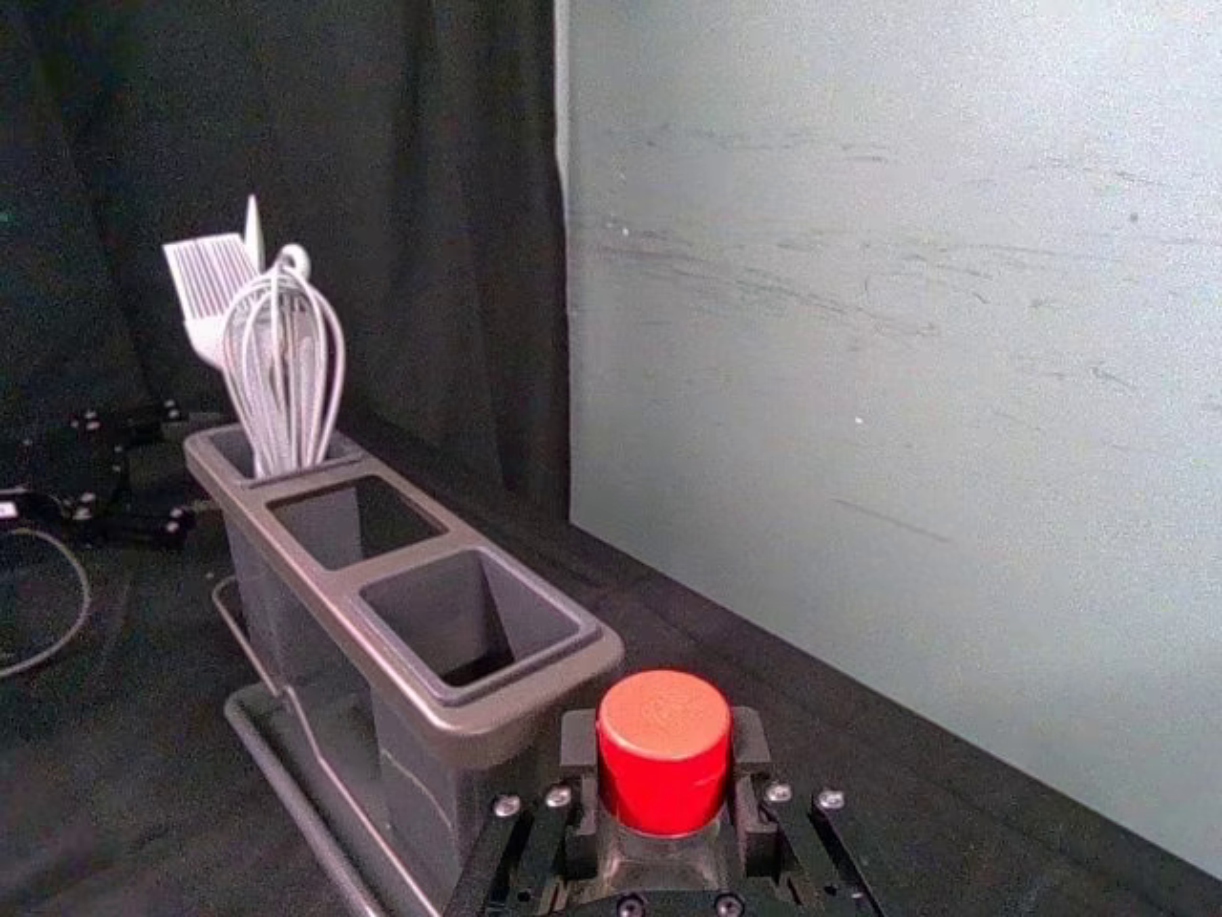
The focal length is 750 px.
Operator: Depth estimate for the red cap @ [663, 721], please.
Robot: Somewhere near 137 mm.
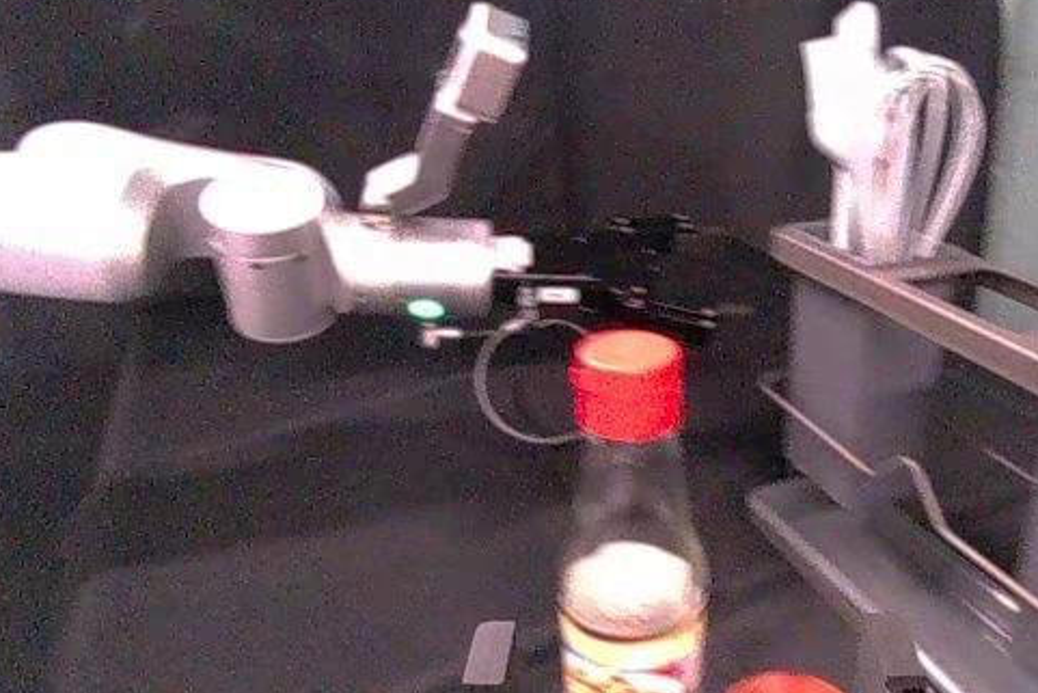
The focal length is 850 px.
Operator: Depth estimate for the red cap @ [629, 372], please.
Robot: Somewhere near 231 mm.
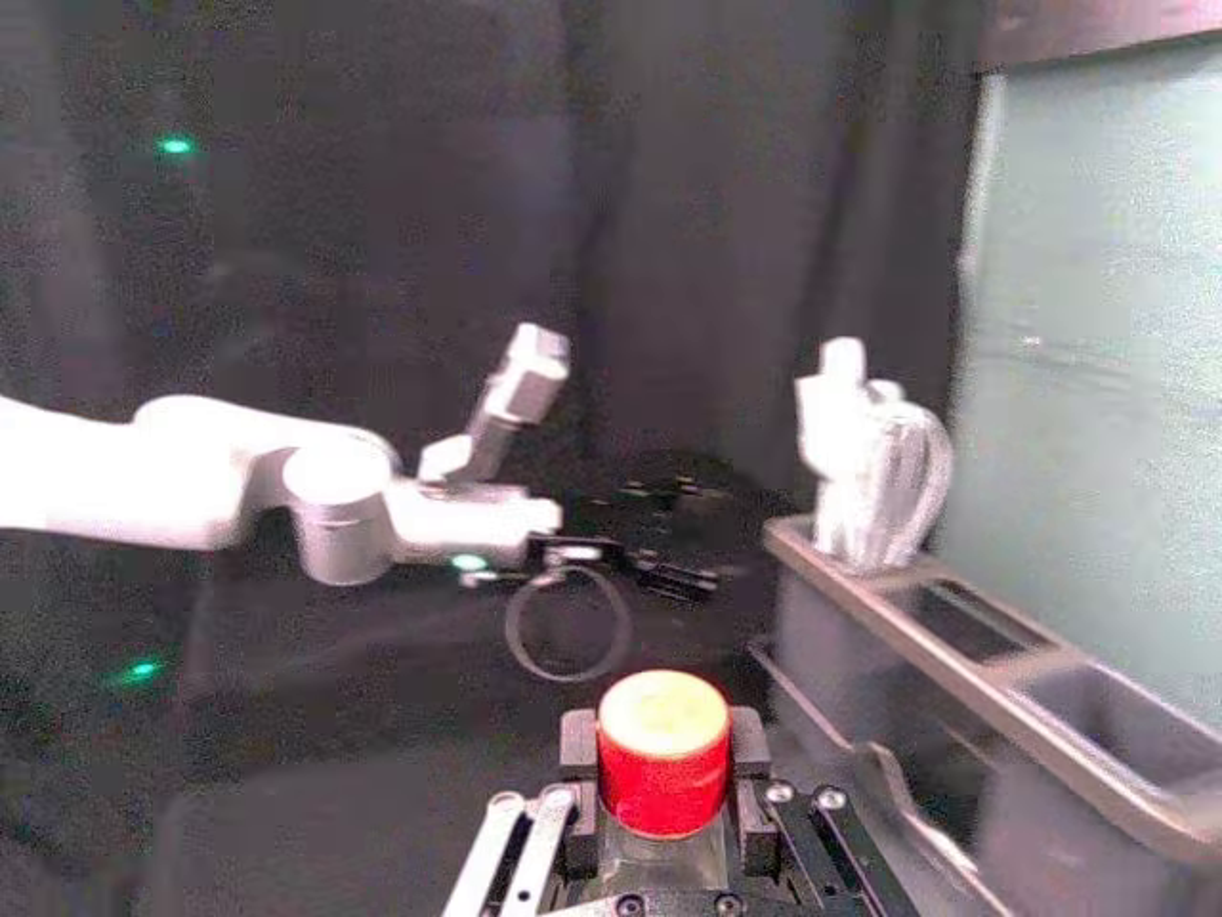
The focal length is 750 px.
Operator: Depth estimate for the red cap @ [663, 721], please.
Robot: Somewhere near 153 mm.
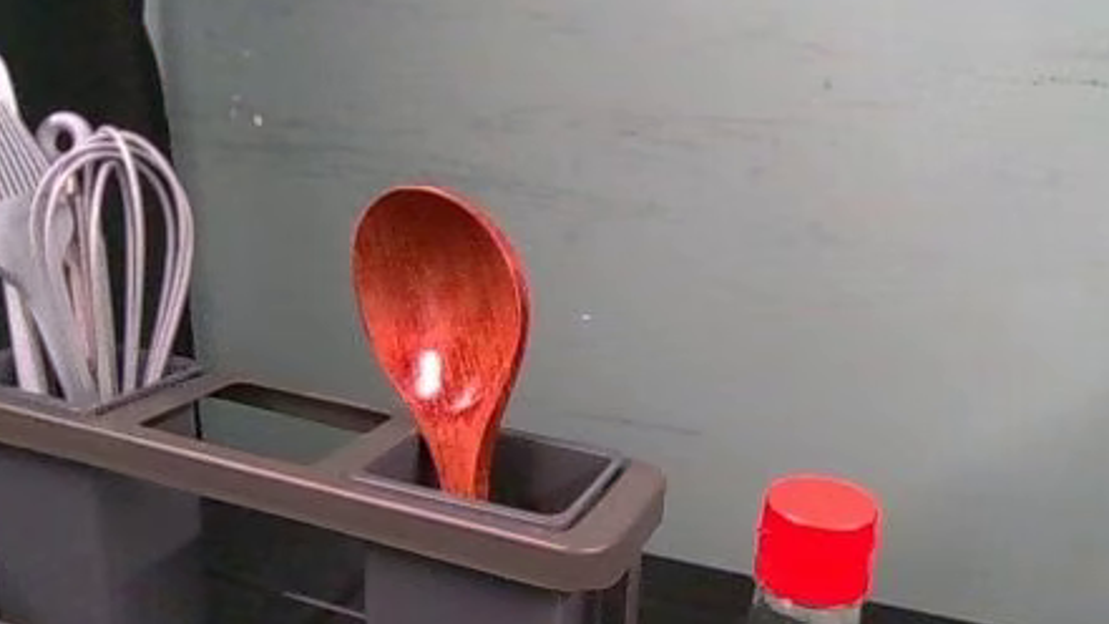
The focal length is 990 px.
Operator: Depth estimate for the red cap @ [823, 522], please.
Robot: Somewhere near 236 mm.
